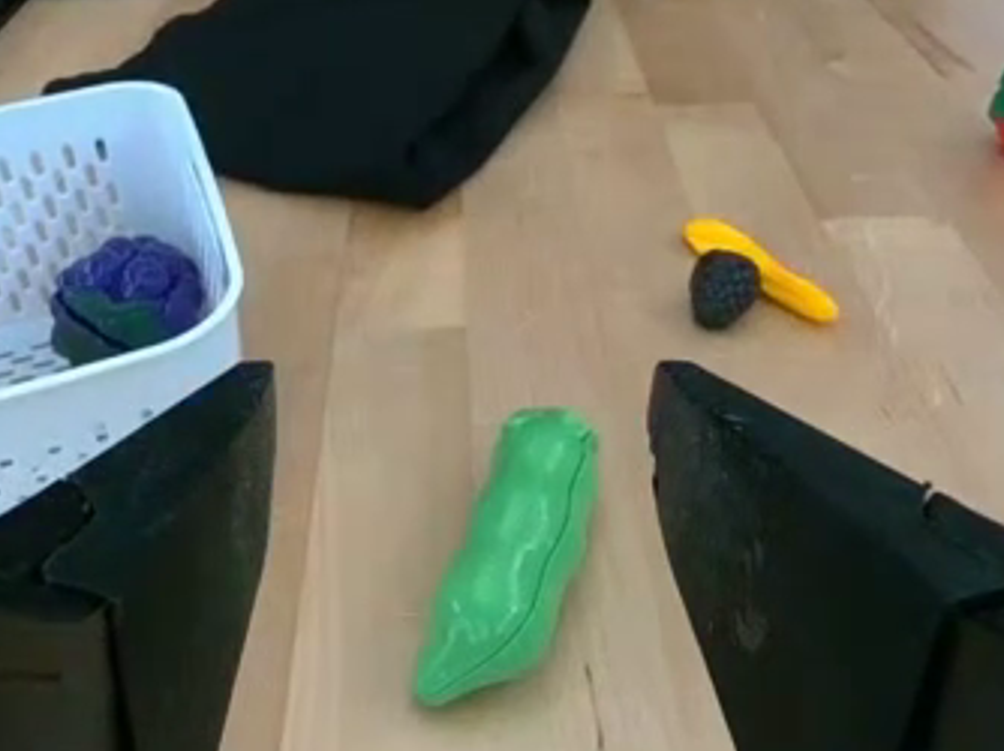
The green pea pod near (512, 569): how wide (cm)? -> 2.6cm.
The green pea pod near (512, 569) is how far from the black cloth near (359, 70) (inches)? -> 11.9in.
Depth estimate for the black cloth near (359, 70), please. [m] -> 0.482m.
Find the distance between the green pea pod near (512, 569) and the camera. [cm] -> 23.0cm.
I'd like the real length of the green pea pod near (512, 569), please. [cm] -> 8.0cm.
